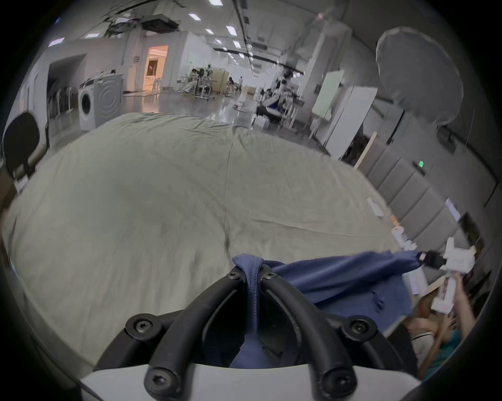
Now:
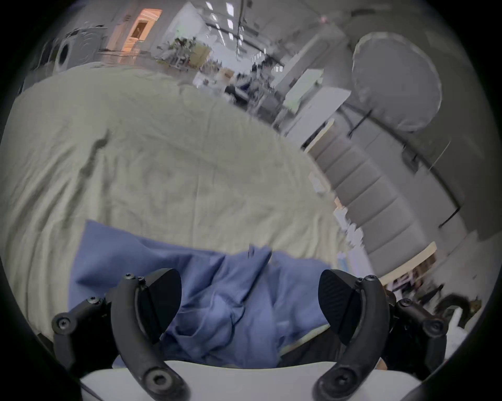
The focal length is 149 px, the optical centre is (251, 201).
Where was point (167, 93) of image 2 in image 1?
[233, 150]
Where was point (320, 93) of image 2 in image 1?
[348, 94]
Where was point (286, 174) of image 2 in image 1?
[355, 212]
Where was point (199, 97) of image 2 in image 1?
[259, 145]
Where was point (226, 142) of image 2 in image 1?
[308, 200]
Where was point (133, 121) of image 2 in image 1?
[234, 205]
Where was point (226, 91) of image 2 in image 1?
[258, 112]
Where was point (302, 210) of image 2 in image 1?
[373, 245]
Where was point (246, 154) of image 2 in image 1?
[326, 207]
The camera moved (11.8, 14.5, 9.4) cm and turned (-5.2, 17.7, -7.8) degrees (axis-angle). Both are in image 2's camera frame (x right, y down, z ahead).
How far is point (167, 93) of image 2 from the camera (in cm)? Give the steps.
Match in image 1: (233, 150)
Lens distortion: too large to triangulate
Estimated depth ≈ 41.5 cm
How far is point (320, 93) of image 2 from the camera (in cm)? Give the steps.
Match in image 1: (348, 94)
Lens distortion: too large to triangulate
Estimated depth ≈ 268.6 cm
